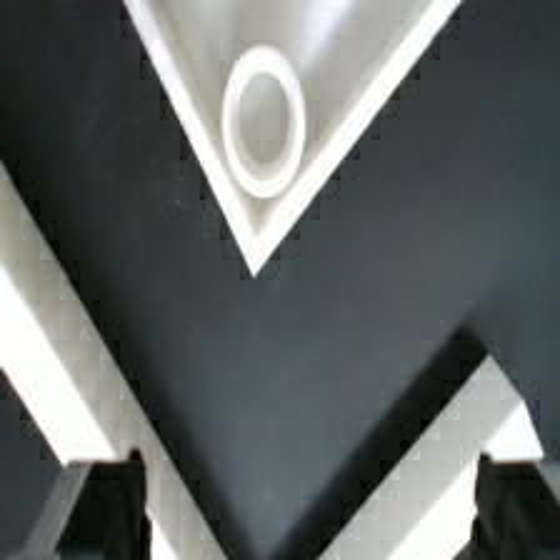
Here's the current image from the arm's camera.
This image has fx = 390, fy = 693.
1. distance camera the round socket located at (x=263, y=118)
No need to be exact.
approximately 18 cm
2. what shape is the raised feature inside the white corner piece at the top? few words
a round ring
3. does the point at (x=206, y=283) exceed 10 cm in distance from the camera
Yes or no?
yes
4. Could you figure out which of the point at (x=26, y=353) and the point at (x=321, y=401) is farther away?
the point at (x=321, y=401)
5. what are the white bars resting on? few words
a dark flat surface
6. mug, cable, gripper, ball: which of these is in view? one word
gripper
